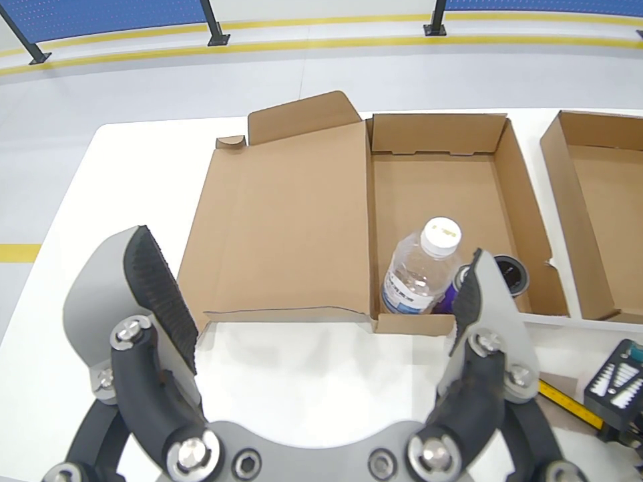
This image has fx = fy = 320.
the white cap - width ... 3.0 cm
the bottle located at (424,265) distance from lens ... 28.7 cm
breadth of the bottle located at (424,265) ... 6.0 cm
